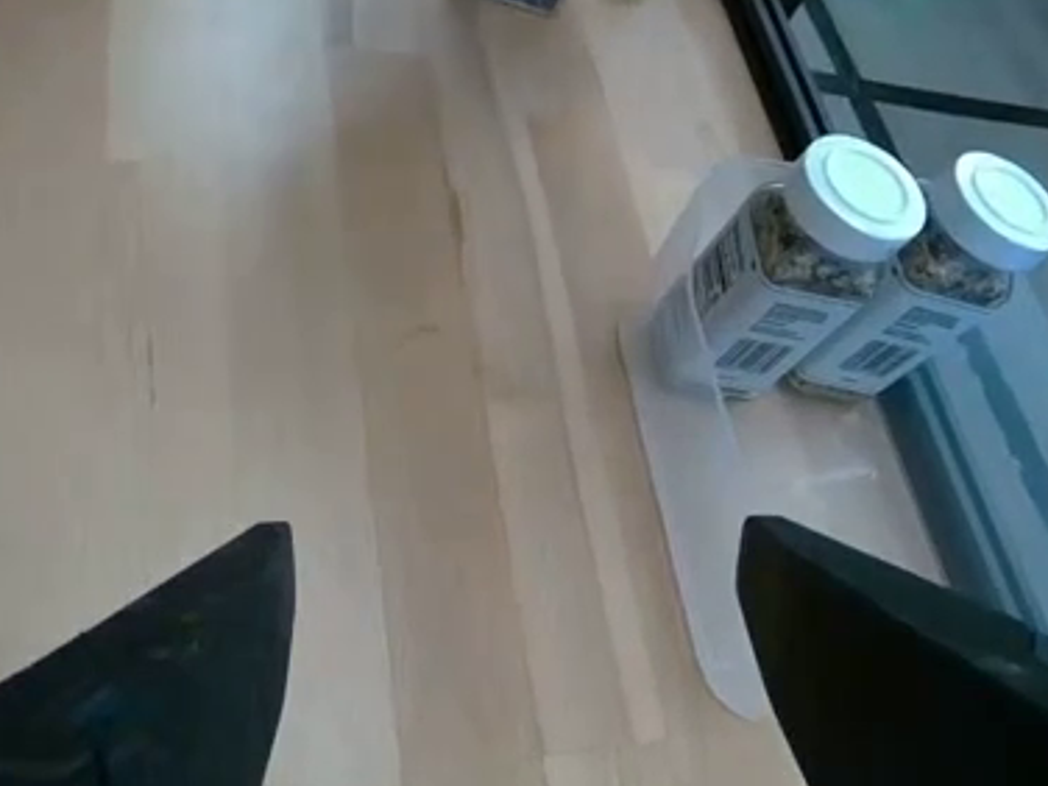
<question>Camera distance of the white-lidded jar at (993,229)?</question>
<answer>Close to 30.3cm.</answer>
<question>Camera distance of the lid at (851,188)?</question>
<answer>Close to 28.8cm.</answer>
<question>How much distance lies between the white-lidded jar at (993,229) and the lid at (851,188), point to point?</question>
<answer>They're about 5.8cm apart.</answer>
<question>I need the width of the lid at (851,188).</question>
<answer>Close to 4.2cm.</answer>
